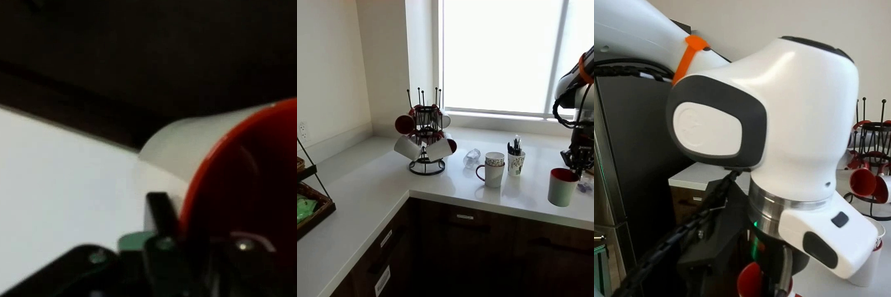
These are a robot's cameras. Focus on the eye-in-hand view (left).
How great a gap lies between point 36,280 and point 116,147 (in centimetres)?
21.0

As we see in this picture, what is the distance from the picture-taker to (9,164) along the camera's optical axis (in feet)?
0.985

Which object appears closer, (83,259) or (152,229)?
(83,259)

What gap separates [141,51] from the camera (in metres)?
1.173

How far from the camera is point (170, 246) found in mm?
127

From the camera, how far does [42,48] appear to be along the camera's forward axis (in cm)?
112.1

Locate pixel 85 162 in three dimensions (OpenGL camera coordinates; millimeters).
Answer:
(-42, -9, -310)

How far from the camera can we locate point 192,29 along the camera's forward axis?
3.905 ft

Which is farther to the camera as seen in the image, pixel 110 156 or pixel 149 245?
pixel 110 156

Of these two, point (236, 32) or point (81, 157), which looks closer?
point (81, 157)

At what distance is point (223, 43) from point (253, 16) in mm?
96

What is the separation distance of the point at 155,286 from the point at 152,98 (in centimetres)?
110.1

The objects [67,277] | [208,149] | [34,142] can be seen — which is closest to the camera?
[67,277]

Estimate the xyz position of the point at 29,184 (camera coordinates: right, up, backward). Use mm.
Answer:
(-78, -24, -305)

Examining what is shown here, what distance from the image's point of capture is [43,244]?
0.311m

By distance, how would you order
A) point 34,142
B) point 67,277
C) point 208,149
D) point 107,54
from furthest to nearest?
point 107,54
point 34,142
point 208,149
point 67,277

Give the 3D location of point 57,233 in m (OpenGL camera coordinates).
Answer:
(-0.061, -0.057, -0.312)

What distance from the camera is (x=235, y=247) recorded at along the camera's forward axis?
129 mm

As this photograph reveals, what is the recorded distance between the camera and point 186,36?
3.902ft

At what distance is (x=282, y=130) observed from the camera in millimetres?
202

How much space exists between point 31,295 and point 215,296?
5.4 centimetres

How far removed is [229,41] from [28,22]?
0.486 meters

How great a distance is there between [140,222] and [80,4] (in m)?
0.905
